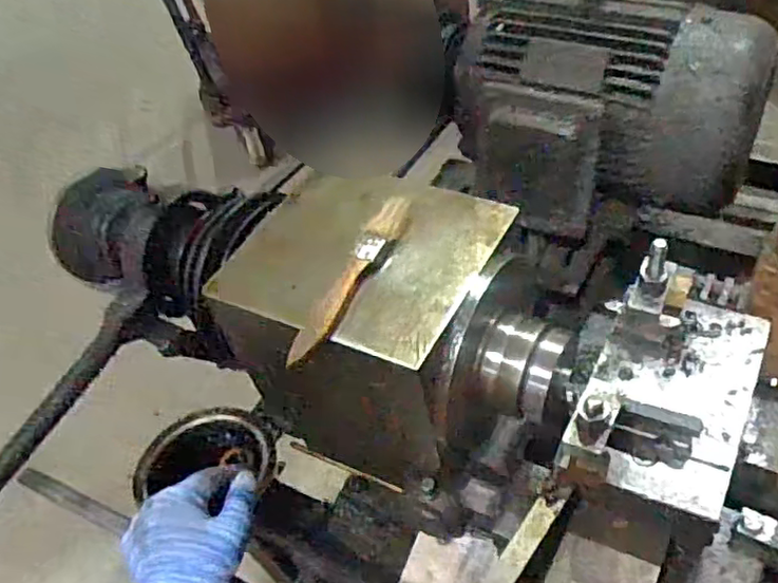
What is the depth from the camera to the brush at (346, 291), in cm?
43.8
